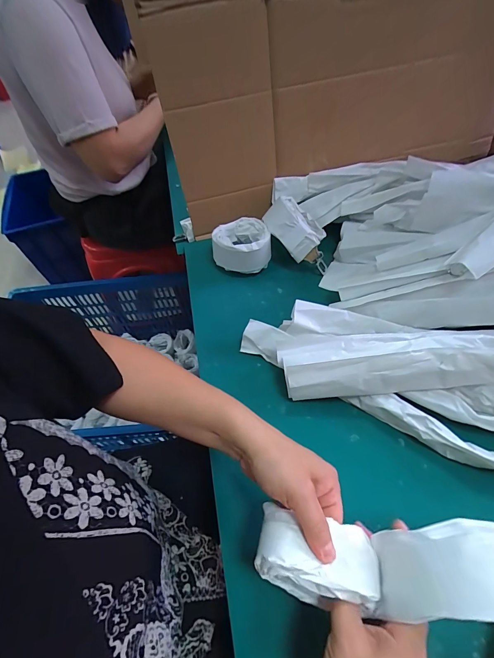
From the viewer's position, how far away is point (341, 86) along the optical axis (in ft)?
1.48

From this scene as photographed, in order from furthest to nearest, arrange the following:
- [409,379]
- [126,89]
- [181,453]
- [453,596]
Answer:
[126,89]
[181,453]
[409,379]
[453,596]

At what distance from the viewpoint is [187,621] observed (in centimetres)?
33.6

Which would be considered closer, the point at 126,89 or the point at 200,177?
the point at 200,177

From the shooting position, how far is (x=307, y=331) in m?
0.43

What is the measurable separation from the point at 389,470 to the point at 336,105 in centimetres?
49.1

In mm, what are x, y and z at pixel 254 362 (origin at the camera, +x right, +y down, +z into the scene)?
(11, 47, 448)

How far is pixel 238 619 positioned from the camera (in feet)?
1.00

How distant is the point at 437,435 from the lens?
1.153 feet

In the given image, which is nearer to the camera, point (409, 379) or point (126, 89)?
point (409, 379)

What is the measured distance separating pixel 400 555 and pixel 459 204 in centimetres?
41.4

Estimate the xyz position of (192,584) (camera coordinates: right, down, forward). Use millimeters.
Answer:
(-62, 291, 361)

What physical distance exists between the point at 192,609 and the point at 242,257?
447 millimetres

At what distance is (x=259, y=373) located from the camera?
1.434 ft

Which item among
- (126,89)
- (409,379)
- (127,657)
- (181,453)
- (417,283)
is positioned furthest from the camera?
(126,89)

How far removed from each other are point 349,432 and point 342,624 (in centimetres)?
18.9

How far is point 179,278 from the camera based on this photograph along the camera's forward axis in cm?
101.0

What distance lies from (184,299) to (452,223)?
0.84 m

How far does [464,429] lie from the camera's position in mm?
371

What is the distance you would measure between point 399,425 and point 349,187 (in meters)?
0.39

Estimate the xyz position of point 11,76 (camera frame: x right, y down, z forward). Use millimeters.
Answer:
(-508, -544, 686)

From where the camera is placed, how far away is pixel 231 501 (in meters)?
0.36

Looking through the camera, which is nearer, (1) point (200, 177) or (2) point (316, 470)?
(2) point (316, 470)
